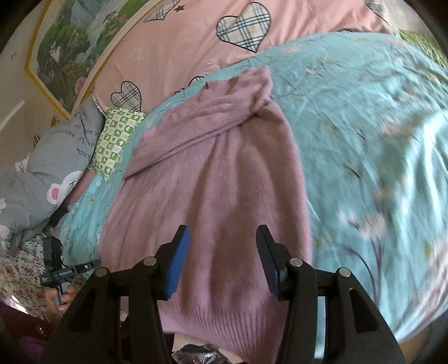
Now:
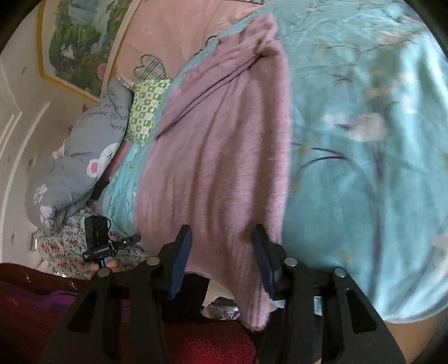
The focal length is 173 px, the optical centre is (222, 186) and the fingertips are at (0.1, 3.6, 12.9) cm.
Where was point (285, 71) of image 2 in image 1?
[295, 150]
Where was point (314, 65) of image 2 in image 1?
[321, 148]
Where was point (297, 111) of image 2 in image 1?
[309, 202]
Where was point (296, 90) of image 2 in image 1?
[305, 175]
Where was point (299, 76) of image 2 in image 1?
[306, 157]
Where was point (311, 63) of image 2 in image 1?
[318, 143]
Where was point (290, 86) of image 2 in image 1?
[299, 169]
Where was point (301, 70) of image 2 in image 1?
[307, 150]
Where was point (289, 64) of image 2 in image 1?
[295, 138]
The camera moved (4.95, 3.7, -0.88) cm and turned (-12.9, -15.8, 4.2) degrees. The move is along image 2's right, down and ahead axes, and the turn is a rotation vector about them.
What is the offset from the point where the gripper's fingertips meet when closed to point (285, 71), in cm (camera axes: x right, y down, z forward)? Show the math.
Match in image 1: (295, 150)
Lens distortion: too large to triangulate
Depth by eye ≈ 13.9 cm
Right of the camera ≈ 6.4 cm
Down from the camera ≈ -11.6 cm
From the fingertips = (right, down, depth) - fingertips = (6.4, -11.6, 13.9) - (0.1, 3.6, 12.9) = (6.3, -15.2, 1.0) cm
Between the fingers? no
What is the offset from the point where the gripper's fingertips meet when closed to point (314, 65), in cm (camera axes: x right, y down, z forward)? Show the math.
Match in image 1: (321, 148)
Lens distortion: too large to triangulate
Depth by eye ≈ 12.2 cm
Right of the camera ≈ 9.1 cm
Down from the camera ≈ -11.9 cm
From the fingertips = (right, down, depth) - fingertips = (9.1, -11.9, 12.2) - (0.1, 3.6, 12.9) = (9.0, -15.5, -0.7) cm
Between the fingers? no
